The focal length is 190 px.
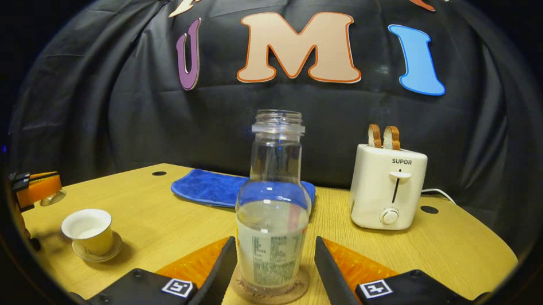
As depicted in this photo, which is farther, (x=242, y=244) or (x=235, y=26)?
(x=235, y=26)

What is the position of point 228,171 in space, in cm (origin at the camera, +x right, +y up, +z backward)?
(-15.3, -7.4, -63.6)

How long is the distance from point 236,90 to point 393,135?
1.560 feet

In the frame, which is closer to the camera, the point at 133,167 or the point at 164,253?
the point at 164,253

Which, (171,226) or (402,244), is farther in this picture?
(171,226)

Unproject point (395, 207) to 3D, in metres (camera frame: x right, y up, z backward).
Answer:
(0.209, -0.102, -0.245)

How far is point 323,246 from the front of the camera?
12.1 cm

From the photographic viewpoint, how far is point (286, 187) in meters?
0.13

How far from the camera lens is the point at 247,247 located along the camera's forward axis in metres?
0.12

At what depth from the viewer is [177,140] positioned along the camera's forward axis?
68.7cm

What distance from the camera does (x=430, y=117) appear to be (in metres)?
0.38

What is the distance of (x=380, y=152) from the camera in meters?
0.26

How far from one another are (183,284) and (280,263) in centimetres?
8.5

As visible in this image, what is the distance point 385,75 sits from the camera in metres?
0.41

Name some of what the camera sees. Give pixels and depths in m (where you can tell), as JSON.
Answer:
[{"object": "wooden table", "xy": [429, 249]}, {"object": "folded blue cloth", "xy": [211, 187], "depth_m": 0.419}, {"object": "open teacup", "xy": [88, 231]}, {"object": "round coaster", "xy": [272, 294], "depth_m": 0.135}, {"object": "white toaster", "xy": [388, 186], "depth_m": 0.251}, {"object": "clear water bottle", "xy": [273, 221]}]

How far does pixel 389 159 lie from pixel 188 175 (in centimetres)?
49.4

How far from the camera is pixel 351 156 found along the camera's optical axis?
489mm

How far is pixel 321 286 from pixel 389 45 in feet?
2.17
